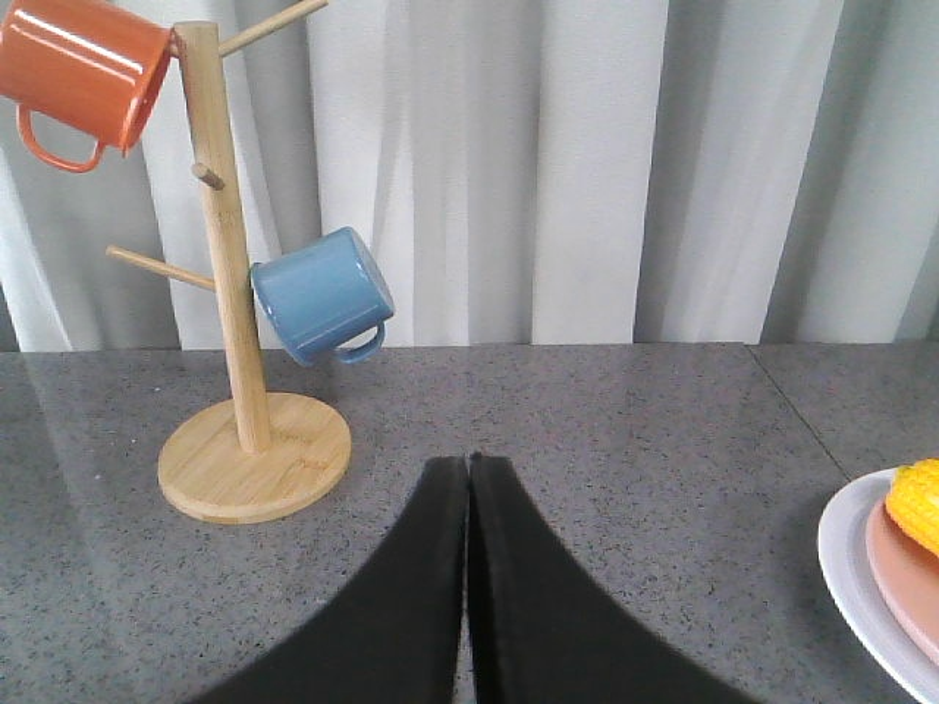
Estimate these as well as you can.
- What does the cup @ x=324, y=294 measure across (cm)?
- 7 cm
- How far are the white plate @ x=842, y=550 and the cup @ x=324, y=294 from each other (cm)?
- 34 cm
